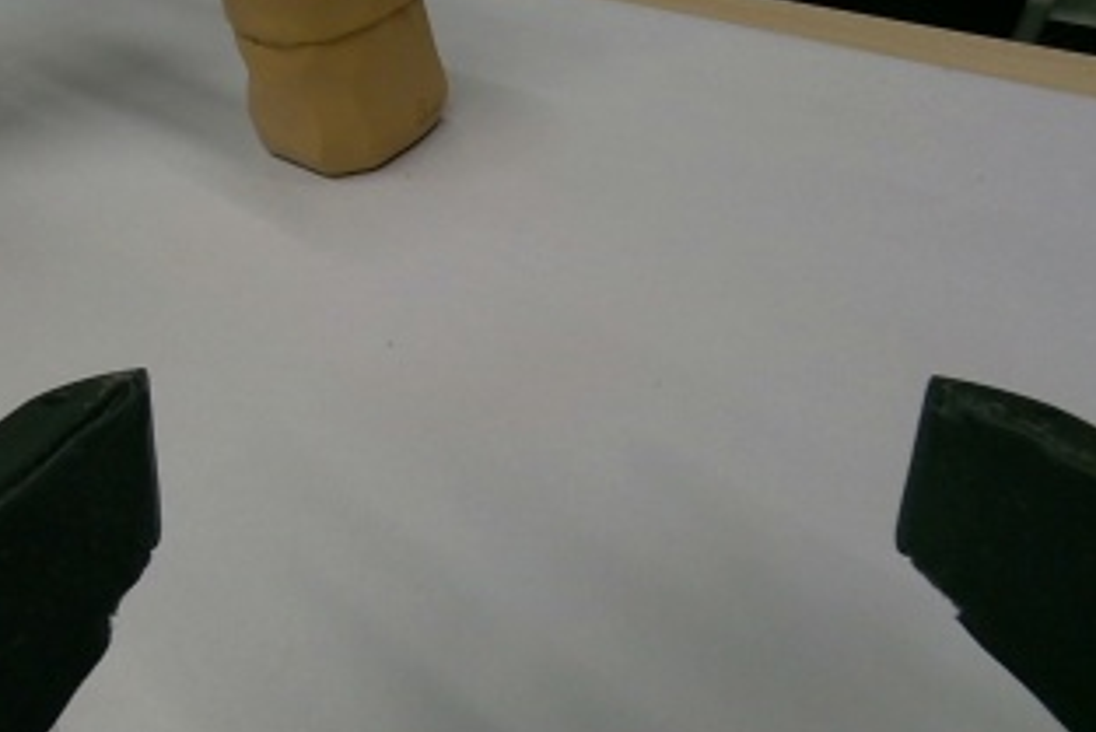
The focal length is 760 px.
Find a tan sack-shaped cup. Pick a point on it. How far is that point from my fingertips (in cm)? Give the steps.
Where the fingertips would meet: pixel (510, 380), depth ≈ 11.2 cm
Tan sack-shaped cup: pixel (334, 61), depth ≈ 28.3 cm
Forward = object depth - fingertip depth = 28.3 - 11.2 = 17.1 cm
Right of the fingertips ≈ -5.2 cm
Down from the fingertips ≈ -10.9 cm
Total distance = √(forward² + right² + down²) = √(17.1² + (-5.2)² + (-10.9)²) = 20.9 cm
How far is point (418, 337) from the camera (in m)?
0.24
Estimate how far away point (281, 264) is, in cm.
27.8
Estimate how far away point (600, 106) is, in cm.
33.6
